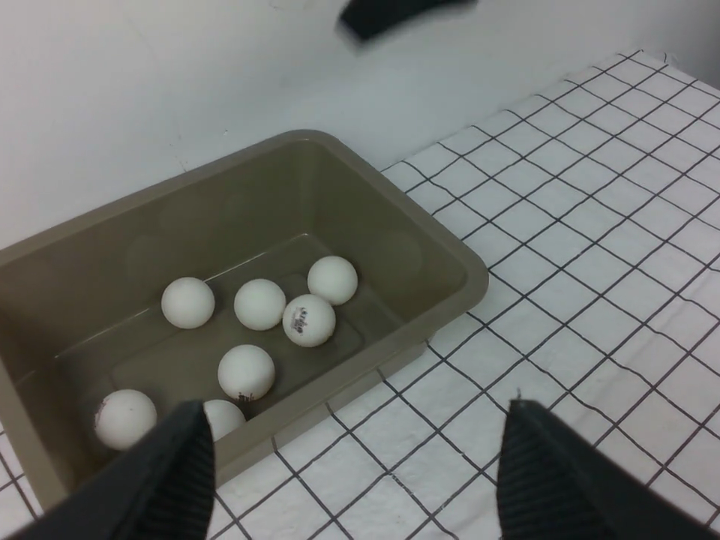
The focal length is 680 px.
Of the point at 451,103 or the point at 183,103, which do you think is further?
the point at 451,103

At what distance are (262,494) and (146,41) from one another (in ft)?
0.996

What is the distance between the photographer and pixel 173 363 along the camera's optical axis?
506 mm

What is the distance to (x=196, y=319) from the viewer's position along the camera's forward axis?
0.513m

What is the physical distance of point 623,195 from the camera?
2.122 feet

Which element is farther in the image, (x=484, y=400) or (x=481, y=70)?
(x=481, y=70)

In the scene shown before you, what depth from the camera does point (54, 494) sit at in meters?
0.346

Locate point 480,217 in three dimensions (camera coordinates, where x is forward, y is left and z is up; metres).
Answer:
(0.623, -0.110, 0.048)

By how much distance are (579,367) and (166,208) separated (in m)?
0.332

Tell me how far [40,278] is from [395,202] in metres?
0.258

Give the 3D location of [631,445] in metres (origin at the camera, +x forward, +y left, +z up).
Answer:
(0.469, -0.186, -0.120)

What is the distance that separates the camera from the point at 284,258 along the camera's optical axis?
0.582 m

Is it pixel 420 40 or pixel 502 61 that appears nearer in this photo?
pixel 420 40

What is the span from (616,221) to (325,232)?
0.265 metres

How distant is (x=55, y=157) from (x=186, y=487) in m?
0.404

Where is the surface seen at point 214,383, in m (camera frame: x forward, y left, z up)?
(0.494, 0.107, -0.084)

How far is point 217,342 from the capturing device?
20.44 inches

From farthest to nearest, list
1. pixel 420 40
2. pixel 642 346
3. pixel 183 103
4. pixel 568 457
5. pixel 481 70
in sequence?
pixel 481 70, pixel 420 40, pixel 642 346, pixel 183 103, pixel 568 457

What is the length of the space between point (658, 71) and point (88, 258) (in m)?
0.661

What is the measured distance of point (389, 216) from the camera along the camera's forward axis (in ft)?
1.669

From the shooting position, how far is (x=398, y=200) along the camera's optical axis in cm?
50.3

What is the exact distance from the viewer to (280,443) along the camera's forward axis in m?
0.455

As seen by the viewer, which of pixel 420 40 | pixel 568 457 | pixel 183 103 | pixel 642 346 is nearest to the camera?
pixel 568 457
